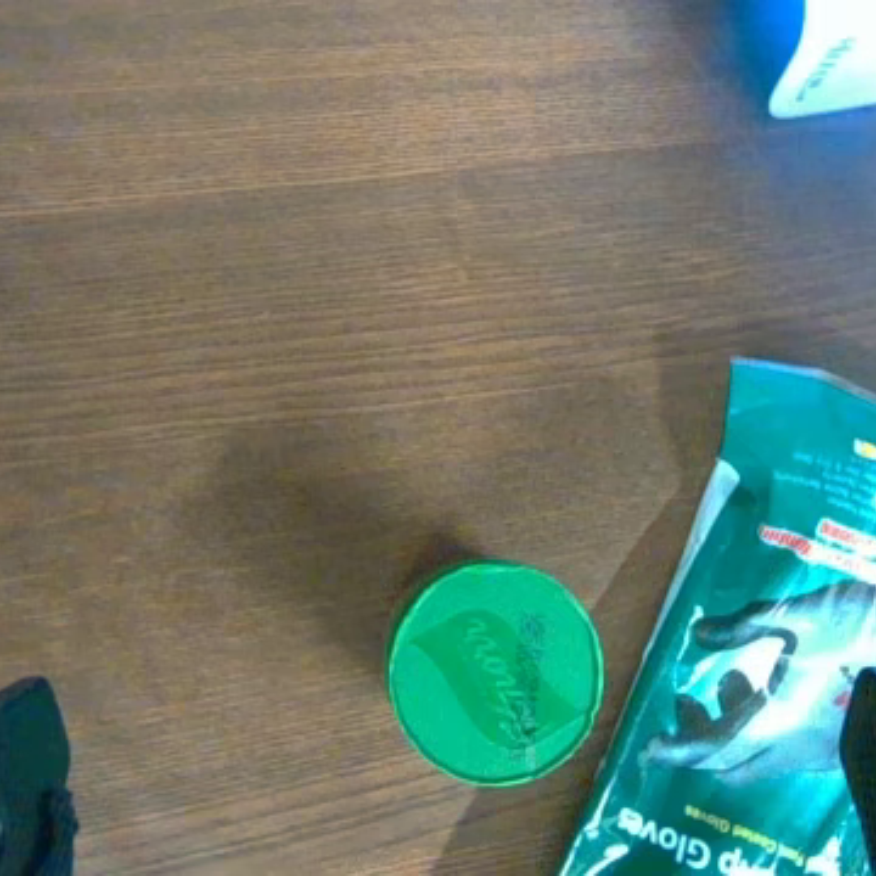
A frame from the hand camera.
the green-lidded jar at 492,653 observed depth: 244 millimetres
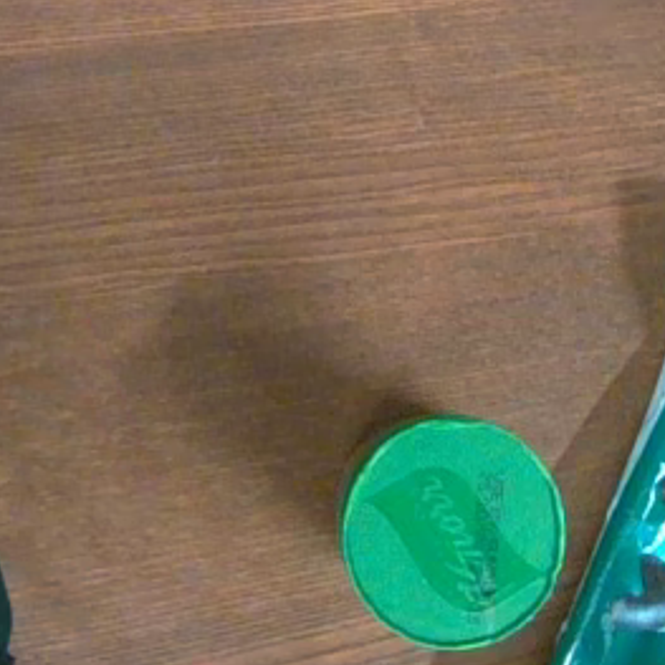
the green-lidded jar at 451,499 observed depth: 244 millimetres
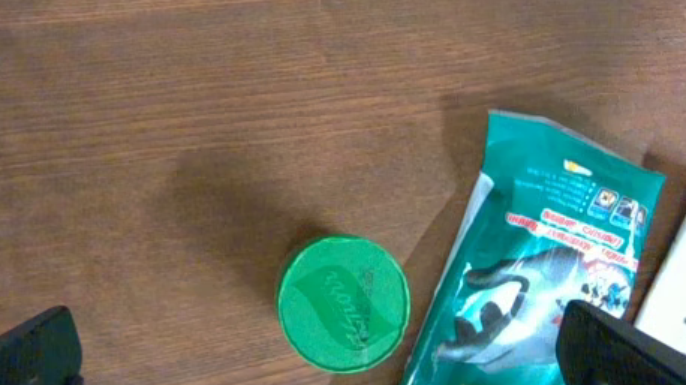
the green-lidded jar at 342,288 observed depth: 244 millimetres
